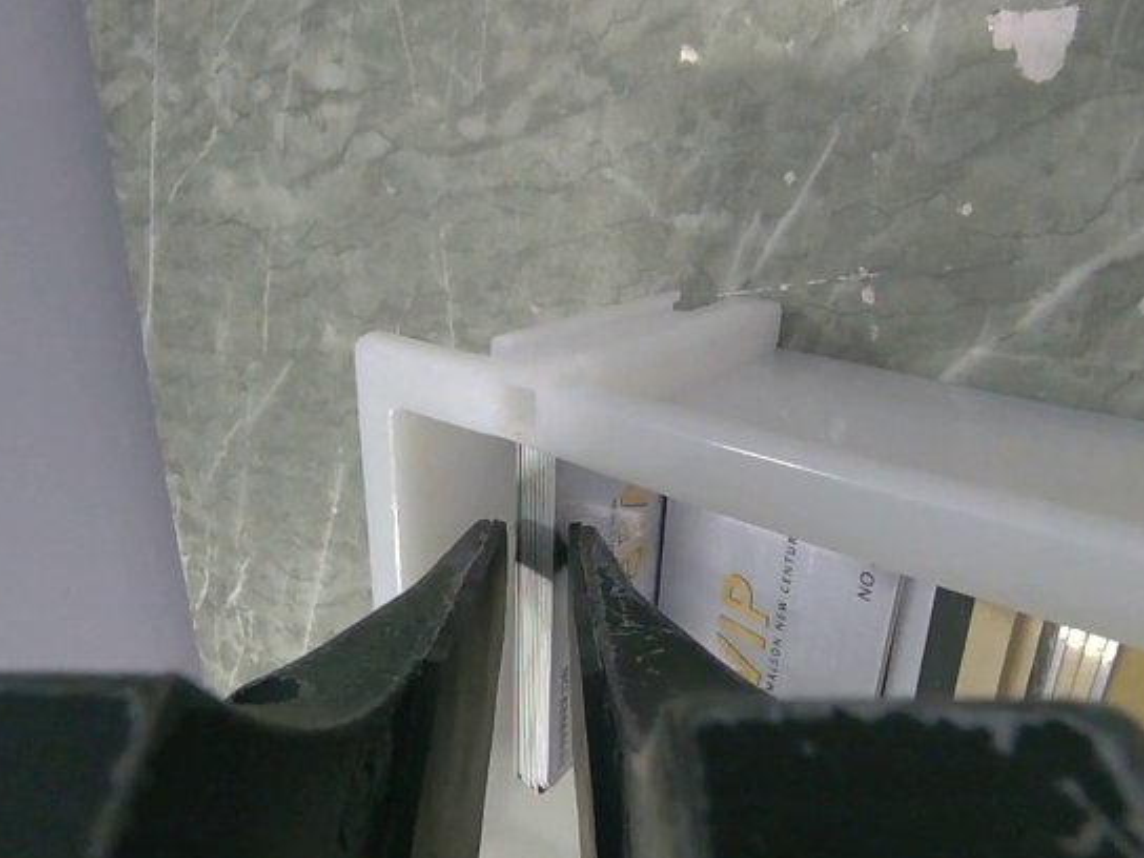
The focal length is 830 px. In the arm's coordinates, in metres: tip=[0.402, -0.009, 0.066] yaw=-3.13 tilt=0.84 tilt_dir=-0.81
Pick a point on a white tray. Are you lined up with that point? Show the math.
White tray: at (846, 467)
Going straight down, the gripper lands at: (717, 469)
Gap right in the image ≈ 0.051 m
Gap up in the image ≈ 0.028 m
Image right, in the arm's axes = (cos(yaw), sin(yaw)) = (cos(-3.13), sin(-3.13)) = (-1.000, -0.012)
Image up, in the arm's axes = (-sin(yaw), cos(yaw)) = (0.012, -1.000)
Move = gap right × image right + gap up × image up = 0.051 × (-1.000, -0.012) + 0.028 × (0.012, -1.000) = (-0.051, -0.029) m
Goal = tip + move = (0.402, -0.009) + (-0.051, -0.029) = (0.351, -0.038) m
Distance to move = √((-0.051)² + (-0.029)²) = 0.059 m
Lined up (within 0.02 m)? 0.059 ≥ 0.02, so no
